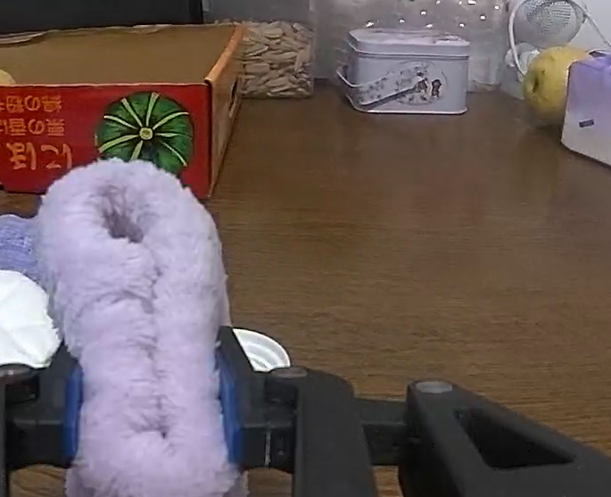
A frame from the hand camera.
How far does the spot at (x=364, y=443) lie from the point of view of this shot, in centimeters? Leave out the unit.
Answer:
8
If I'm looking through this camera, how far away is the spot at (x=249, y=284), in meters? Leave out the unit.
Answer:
0.31
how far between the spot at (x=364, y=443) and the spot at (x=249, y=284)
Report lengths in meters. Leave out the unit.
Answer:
0.23
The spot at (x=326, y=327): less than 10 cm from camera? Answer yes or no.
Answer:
No.
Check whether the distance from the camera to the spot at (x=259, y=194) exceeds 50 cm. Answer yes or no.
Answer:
No.
